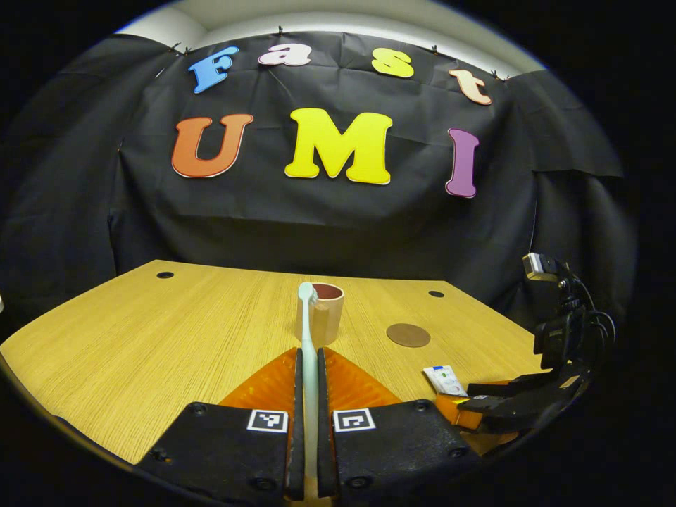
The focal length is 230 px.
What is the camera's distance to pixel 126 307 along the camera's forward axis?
0.295m

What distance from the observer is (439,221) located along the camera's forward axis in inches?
29.78

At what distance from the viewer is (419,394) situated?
0.241 meters

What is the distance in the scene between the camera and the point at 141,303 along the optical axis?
1.084 feet

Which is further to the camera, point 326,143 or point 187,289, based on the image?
point 326,143

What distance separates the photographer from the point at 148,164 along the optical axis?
1.760 ft

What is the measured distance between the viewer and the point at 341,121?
2.106 ft

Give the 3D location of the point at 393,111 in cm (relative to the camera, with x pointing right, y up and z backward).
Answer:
(21.9, 57.2, -63.8)

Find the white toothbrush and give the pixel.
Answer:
(305,317)

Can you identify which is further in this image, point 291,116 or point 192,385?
point 291,116

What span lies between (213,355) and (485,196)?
988 mm

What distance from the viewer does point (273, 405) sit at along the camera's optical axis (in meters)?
0.071

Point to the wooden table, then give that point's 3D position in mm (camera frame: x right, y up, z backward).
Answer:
(144,337), at (-312, -158, -240)

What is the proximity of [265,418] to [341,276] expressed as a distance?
702mm

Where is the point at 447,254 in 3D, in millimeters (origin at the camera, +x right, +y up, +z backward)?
(419, -2, -787)

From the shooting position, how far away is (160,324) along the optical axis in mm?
291

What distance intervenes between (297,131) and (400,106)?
0.394 metres

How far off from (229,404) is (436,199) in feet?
2.683

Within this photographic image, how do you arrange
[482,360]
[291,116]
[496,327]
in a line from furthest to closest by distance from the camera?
[291,116]
[496,327]
[482,360]
